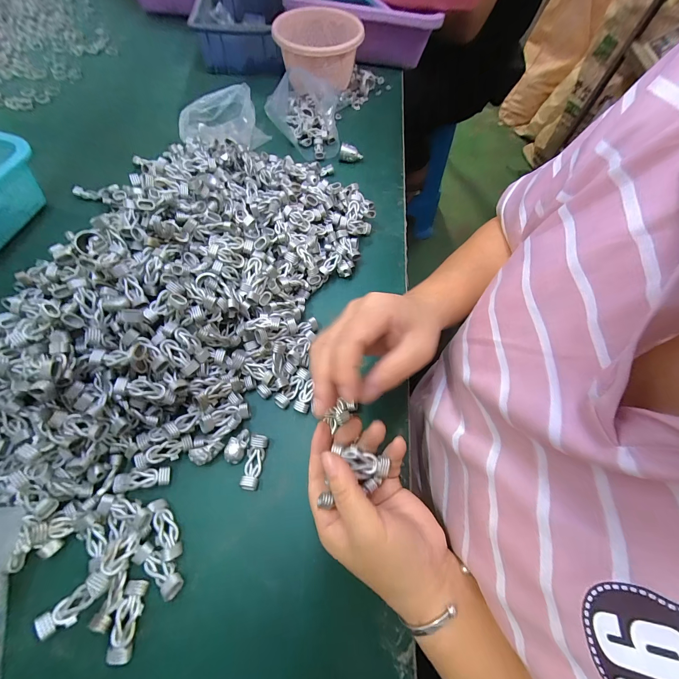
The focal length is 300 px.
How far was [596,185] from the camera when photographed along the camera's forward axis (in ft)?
0.580

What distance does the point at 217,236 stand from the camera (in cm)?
32.1

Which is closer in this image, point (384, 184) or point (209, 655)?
point (209, 655)

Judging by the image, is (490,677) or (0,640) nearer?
(490,677)

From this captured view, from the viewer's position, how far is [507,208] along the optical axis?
0.973 feet

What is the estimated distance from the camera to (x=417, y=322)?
0.222m

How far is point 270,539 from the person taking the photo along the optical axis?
0.255m

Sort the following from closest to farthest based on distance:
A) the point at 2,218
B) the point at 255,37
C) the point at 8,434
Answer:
the point at 8,434, the point at 2,218, the point at 255,37

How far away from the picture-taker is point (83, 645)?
0.711 feet

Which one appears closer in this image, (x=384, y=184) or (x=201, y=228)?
(x=201, y=228)

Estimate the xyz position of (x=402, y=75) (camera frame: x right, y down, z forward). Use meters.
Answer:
(0.121, -0.512, 0.584)

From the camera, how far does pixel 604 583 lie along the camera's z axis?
0.132 m

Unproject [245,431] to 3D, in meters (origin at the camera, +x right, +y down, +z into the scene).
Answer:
(-0.089, 0.087, 0.285)

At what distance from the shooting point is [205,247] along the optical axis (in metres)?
0.325

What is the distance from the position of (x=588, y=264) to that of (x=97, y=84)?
2.769 ft

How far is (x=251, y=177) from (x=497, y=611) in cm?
46.9

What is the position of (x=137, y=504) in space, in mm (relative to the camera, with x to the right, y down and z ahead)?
(-164, 134, 246)

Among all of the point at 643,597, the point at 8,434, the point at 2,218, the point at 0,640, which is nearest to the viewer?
the point at 643,597

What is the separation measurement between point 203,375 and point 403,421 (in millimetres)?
200

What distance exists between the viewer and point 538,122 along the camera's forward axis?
148.1 cm

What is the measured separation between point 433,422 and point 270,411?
0.516ft

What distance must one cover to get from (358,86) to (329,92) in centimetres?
8.5

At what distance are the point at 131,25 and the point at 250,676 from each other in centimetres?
111.6
